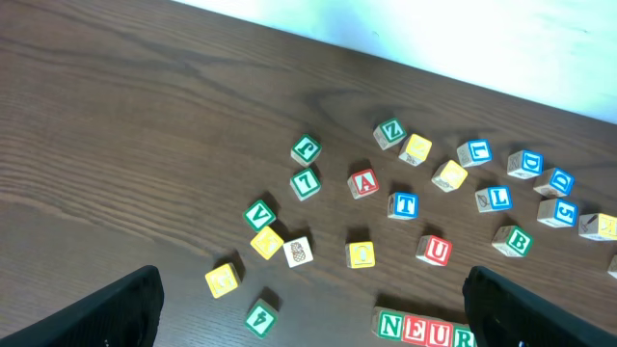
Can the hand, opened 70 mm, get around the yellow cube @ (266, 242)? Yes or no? Yes.
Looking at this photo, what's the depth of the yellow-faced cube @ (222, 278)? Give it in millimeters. 368 mm.
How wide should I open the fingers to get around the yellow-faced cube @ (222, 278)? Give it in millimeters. 34 mm.
